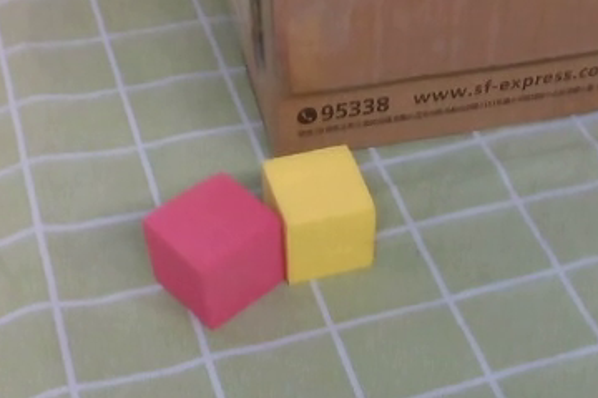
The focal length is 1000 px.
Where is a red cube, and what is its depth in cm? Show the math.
Position in the image: (216, 242)
Edges: (181, 196), (254, 300)
Span in the image = √((254 − 181)² + (300 − 196)²) = 127 px
Real span ≈ 4.9 cm
Distance from the camera = focal length × real span / span in the image = 1000 × 4.9 / 127 = 38.6 cm
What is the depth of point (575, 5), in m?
0.413
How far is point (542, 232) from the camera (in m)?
0.427
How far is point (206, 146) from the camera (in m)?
0.451
